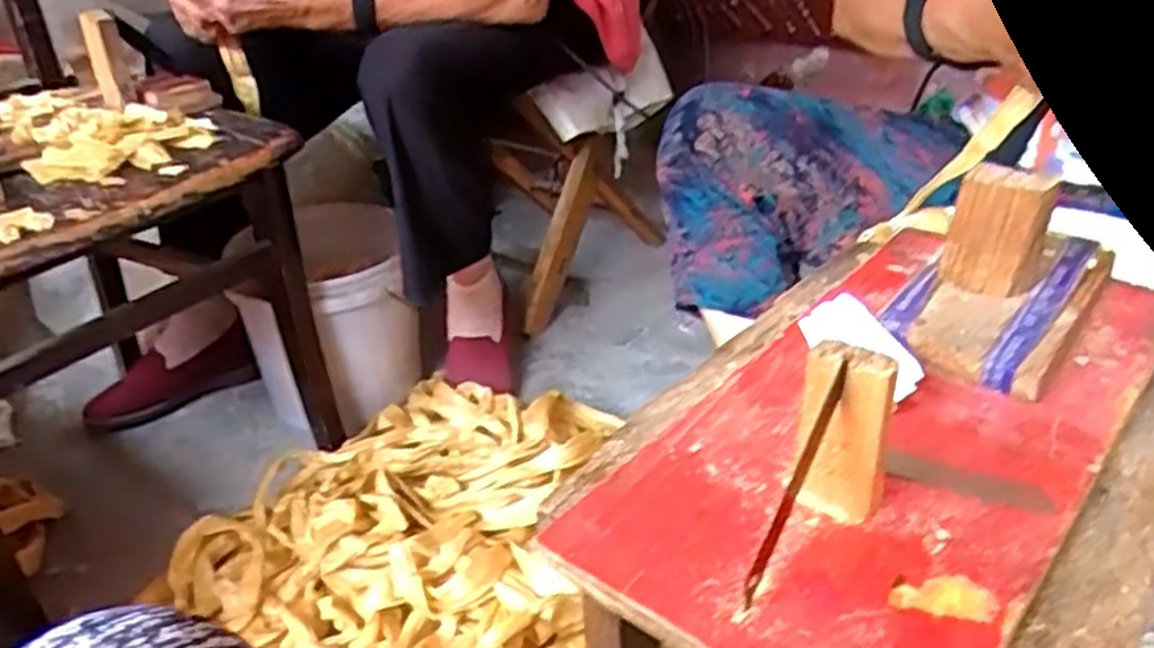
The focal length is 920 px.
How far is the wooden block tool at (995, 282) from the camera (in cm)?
49.6
